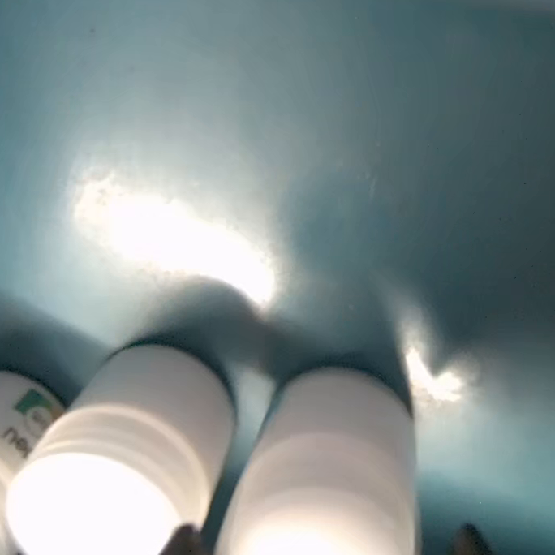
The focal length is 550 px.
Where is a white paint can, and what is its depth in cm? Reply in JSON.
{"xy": [322, 518], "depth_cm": 9.2}
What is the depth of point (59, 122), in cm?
10.6
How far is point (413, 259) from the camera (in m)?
0.110
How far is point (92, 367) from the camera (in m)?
0.125
